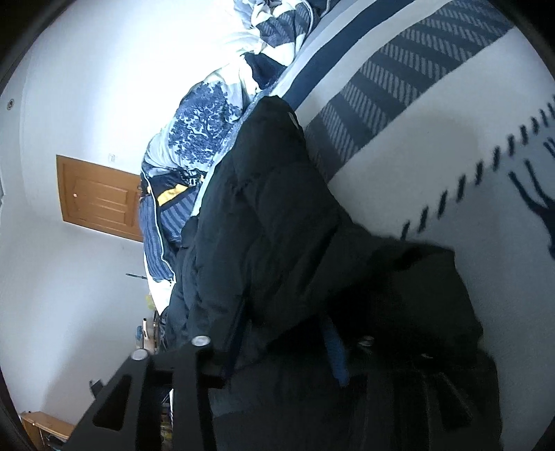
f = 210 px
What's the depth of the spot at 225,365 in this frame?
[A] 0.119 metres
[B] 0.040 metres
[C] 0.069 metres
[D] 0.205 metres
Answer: C
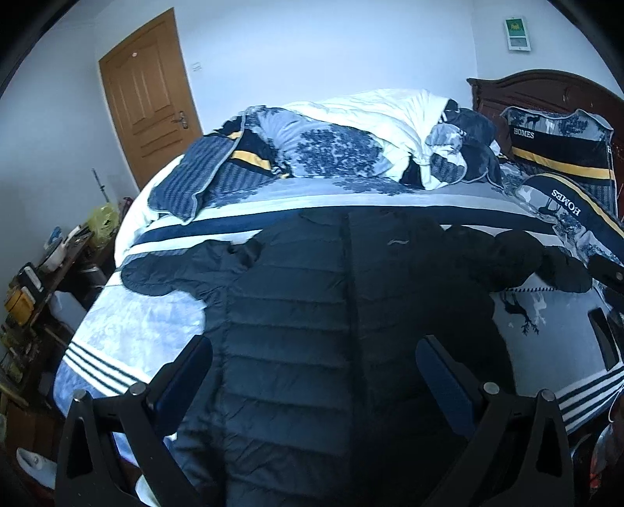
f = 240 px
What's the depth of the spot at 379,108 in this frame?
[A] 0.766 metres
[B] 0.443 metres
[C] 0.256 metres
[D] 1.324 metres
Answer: A
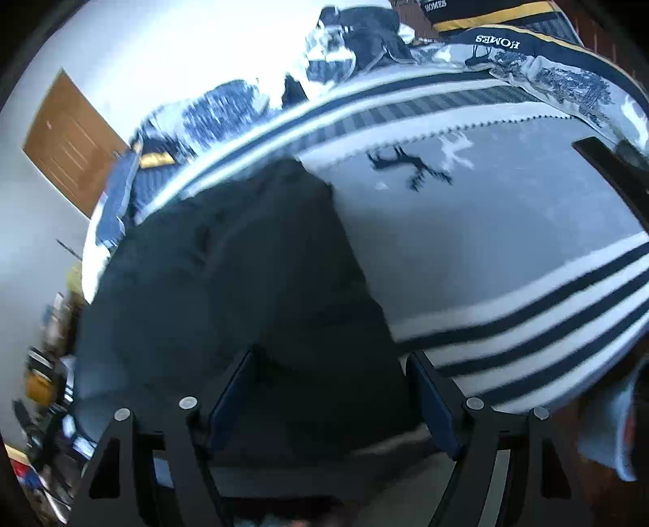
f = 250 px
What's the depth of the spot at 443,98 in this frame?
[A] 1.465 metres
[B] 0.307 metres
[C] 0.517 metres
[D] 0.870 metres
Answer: B
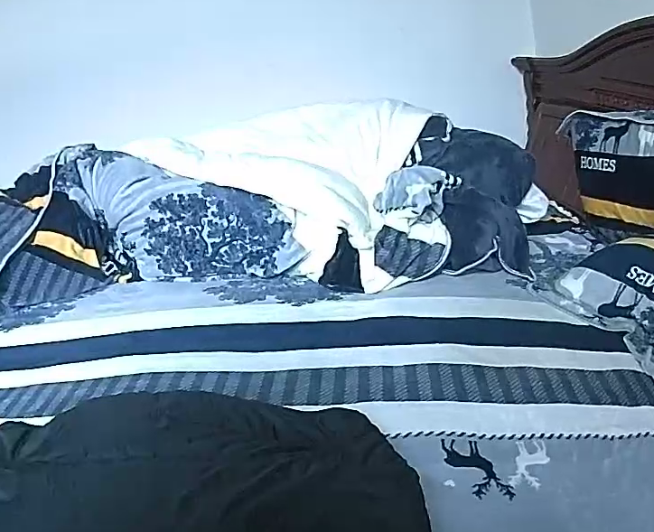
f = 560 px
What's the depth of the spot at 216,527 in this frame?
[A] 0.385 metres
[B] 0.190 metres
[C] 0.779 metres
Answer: A
